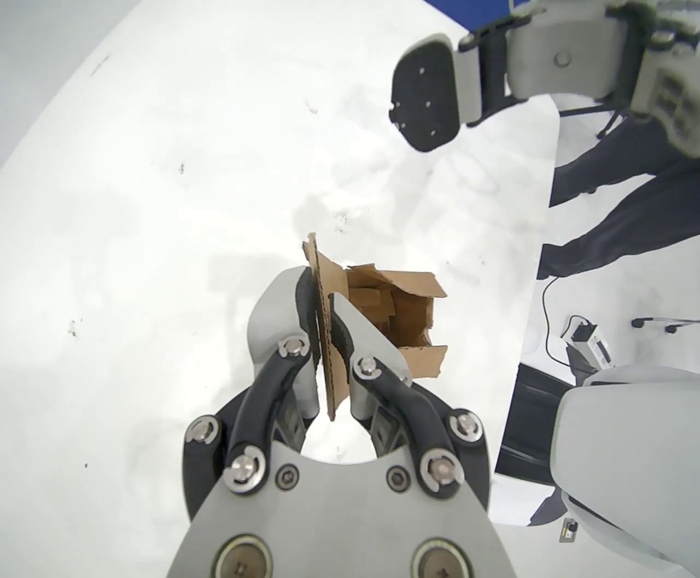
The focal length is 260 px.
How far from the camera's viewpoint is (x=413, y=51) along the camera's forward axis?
13.0 cm

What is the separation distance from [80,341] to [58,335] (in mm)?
19

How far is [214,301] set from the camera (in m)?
0.245

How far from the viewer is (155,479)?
212 mm

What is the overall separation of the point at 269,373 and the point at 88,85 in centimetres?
36.4

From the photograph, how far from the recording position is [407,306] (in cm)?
20.1

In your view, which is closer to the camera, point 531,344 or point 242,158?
point 242,158

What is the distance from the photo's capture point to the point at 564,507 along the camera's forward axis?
0.729 metres

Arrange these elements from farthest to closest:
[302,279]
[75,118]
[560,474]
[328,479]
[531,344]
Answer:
[531,344], [560,474], [75,118], [302,279], [328,479]

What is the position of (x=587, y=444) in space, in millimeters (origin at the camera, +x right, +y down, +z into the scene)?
(311, 187, 304)

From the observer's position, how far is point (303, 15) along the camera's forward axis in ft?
1.025

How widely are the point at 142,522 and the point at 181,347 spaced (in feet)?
0.497

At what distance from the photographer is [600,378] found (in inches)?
14.53

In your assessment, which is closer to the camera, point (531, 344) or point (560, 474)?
point (560, 474)

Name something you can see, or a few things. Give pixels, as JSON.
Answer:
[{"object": "carton", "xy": [406, 319]}]

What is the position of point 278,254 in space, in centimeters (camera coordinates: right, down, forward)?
(-6.3, -4.1, 26.7)

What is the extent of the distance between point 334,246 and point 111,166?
0.746ft

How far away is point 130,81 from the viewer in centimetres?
24.7
